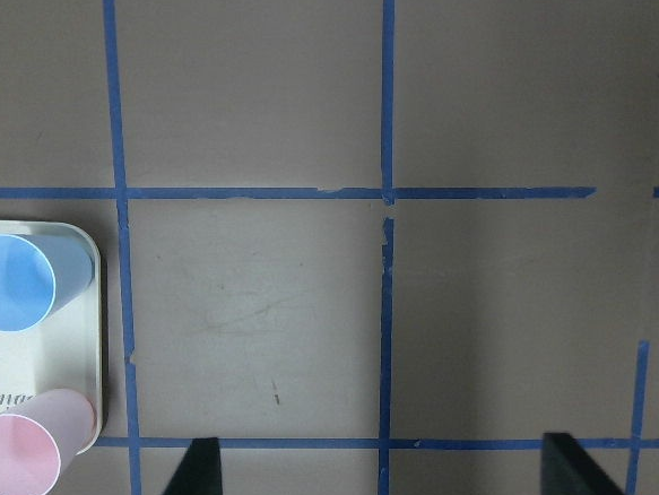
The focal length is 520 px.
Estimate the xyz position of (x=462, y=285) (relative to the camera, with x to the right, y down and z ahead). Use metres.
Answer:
(0.123, 0.035, 0.480)

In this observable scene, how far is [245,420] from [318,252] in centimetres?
17.7

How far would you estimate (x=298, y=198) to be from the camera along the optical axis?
0.474 meters

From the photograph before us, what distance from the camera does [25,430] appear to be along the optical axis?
18.45 inches

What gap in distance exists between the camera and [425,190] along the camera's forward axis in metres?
0.471

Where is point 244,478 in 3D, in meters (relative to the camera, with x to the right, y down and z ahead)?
(-0.083, 0.225, 0.507)

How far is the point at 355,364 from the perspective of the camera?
49.1 cm

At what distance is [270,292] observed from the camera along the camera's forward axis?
1.591 feet

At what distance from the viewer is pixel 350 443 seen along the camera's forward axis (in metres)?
0.500

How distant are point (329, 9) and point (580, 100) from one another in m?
0.232

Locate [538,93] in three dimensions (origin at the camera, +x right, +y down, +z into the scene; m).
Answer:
(0.183, -0.135, 0.458)

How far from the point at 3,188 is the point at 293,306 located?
283 millimetres

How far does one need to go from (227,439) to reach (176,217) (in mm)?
217

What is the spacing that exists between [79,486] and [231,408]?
0.172 meters

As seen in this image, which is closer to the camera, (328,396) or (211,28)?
(211,28)

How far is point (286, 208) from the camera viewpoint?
18.72 inches

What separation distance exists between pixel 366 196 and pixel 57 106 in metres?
0.285

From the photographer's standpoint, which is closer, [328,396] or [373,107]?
[373,107]

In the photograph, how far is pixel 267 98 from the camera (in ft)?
1.523

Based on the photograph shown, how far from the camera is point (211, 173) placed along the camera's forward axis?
0.473 metres
